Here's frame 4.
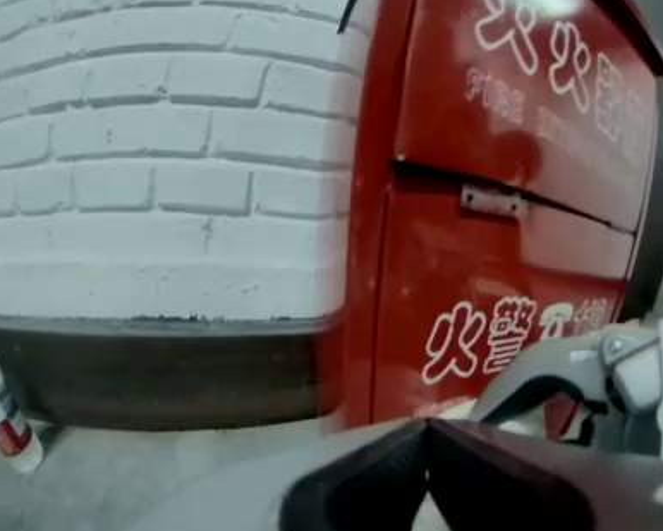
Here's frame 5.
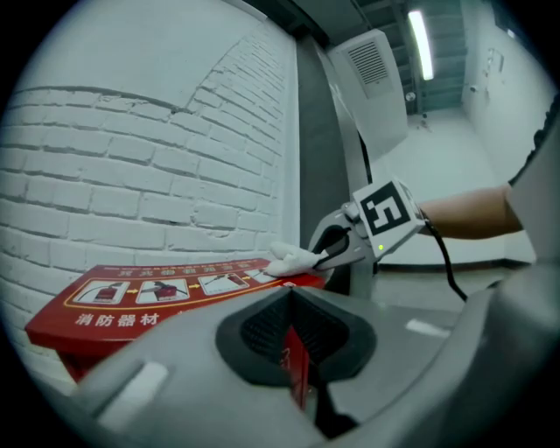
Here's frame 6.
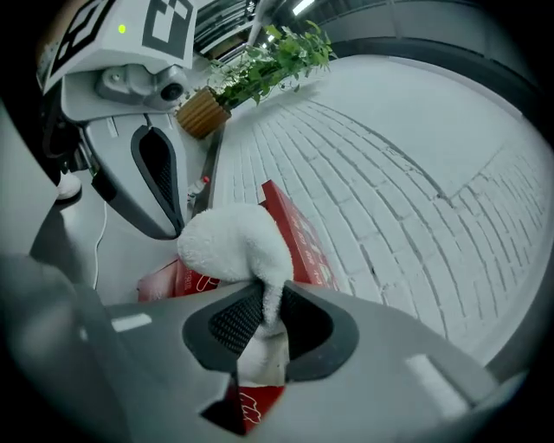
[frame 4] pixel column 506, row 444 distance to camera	6 cm
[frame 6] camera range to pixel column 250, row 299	8 cm
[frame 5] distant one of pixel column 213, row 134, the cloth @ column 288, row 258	pixel column 213, row 134
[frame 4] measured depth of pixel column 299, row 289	35 cm
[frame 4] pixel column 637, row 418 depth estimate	5 cm
